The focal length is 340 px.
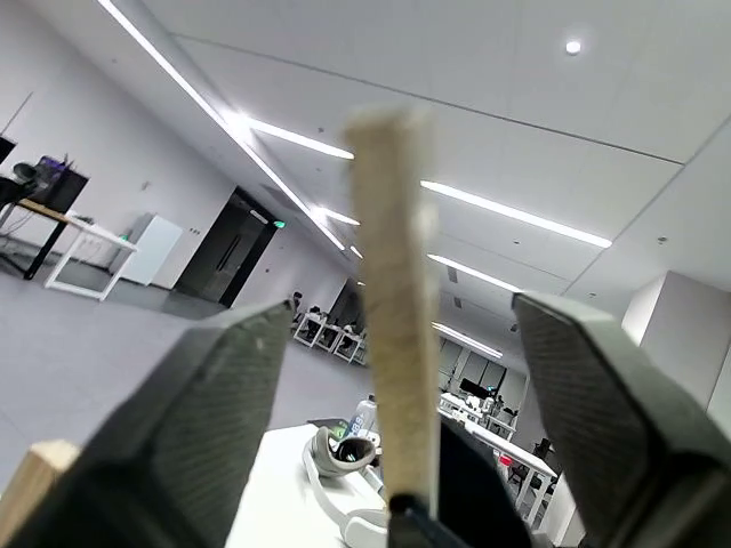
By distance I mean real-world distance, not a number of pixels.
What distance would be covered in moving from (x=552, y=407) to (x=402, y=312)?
4.0 centimetres

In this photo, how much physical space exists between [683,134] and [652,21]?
59.7cm

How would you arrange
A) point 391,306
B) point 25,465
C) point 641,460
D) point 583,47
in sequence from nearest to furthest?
1. point 641,460
2. point 391,306
3. point 25,465
4. point 583,47

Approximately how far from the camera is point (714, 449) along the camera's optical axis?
4.6 centimetres

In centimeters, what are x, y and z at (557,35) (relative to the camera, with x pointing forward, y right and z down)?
(150.6, 78.8, -112.0)

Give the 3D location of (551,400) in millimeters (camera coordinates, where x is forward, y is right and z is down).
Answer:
(78, 39, 24)

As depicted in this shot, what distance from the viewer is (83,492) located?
47mm

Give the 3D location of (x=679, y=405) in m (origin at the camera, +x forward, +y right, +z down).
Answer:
(0.052, 0.046, 0.017)

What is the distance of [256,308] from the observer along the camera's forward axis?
0.082 meters

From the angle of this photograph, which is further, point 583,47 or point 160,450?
point 583,47

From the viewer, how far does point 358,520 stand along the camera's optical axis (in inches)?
25.43

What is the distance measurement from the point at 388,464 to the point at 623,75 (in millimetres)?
2058

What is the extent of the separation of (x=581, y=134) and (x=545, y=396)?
2.282 meters

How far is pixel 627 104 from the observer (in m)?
1.629

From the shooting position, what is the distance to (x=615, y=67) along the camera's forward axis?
1.510 meters

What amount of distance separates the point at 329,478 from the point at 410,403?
846mm

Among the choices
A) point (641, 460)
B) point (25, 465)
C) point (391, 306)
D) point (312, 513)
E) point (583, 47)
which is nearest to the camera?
point (641, 460)

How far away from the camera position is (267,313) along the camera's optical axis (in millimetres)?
84

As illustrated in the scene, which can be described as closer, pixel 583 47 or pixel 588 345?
pixel 588 345

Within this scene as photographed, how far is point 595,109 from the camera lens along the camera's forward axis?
172.4 centimetres

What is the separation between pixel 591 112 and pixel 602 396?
219.7 centimetres

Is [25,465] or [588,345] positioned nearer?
[588,345]

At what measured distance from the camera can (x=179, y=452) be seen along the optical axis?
0.189ft
